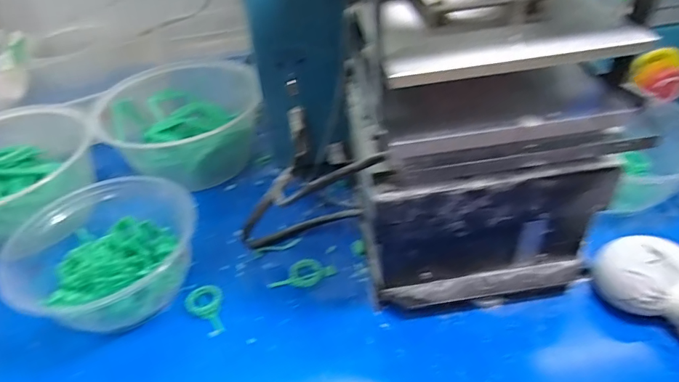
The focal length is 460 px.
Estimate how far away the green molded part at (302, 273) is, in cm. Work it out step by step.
Edge pixels: (267, 285), (336, 270)
True size ≈ 5.6 cm
Apparent size = sqrt((336 - 267)^2 + (285 - 270)^2) = 71 px
Distance = focal length * true size / apparent size = 460 * 5.6 / 71 = 36.3 cm
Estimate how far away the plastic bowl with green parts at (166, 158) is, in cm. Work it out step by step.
Edge pixels: (92, 124), (256, 124)
True size ≈ 17.6 cm
Apparent size = 256 - 92 = 164 px
Distance = focal length * true size / apparent size = 460 * 17.6 / 164 = 49.4 cm
